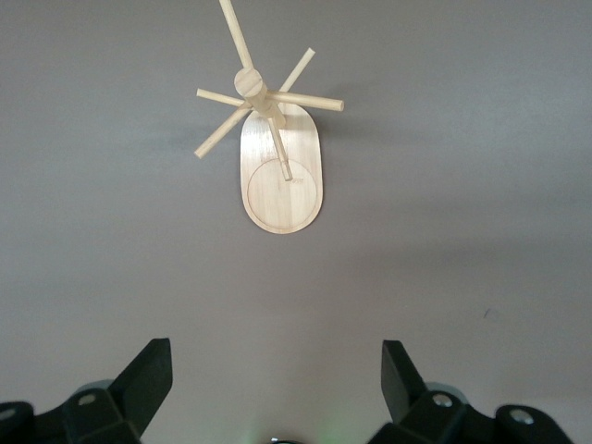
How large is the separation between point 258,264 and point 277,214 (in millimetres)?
97

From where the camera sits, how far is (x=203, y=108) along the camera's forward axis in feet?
1.950

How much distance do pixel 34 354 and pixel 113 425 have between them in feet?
2.501

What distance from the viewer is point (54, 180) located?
619 mm

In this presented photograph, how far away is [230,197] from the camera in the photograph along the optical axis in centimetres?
61.7

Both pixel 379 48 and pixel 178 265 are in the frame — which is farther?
pixel 178 265

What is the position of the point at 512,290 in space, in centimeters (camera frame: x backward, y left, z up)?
(-63.0, -37.9, -11.5)

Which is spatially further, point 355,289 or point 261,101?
point 355,289

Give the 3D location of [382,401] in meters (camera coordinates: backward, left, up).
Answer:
(-0.669, -0.157, -0.330)

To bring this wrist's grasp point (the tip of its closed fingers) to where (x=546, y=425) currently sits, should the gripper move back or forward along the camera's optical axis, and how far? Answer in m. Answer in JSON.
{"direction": "back", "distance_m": 0.071}

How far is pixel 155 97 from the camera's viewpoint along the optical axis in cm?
59.3

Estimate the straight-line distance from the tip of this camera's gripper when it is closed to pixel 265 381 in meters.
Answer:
0.555

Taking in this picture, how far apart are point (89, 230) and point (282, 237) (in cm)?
34.4

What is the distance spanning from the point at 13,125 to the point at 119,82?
201 millimetres

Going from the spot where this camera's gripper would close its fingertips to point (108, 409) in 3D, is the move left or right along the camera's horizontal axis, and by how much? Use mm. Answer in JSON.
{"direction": "left", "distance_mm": 43}

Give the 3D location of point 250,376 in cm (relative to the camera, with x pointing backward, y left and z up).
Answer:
(-66.7, 9.1, -28.2)

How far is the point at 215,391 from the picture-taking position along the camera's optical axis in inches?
26.50

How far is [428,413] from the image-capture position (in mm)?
99

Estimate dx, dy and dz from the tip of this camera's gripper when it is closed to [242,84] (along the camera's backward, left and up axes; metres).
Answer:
(-0.147, 0.039, 0.186)

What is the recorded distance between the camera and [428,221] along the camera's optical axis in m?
0.615

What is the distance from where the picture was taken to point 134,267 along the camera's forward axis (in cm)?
64.1

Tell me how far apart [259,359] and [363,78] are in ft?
1.721

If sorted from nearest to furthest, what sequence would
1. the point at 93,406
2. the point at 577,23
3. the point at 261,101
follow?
the point at 93,406 < the point at 261,101 < the point at 577,23

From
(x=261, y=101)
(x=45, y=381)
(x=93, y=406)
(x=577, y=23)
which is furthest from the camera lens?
(x=45, y=381)

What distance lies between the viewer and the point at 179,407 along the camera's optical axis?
0.680m

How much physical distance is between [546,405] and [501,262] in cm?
29.5

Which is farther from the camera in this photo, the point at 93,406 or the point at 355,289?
the point at 355,289
